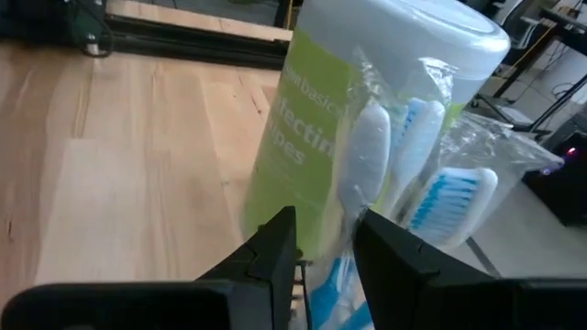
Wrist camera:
The toothbrush wrapping @ <343, 246> has a depth from the camera of 10.5 cm.
In camera coordinates, pixel <521, 95> has a depth of 323.0 cm.
The depth of pixel <570, 260> is 172.2 cm.
The picture puts pixel <333, 305> at a depth of 11.7 cm.
Pixel <15, 188> has a depth from the camera of 22.9 cm.
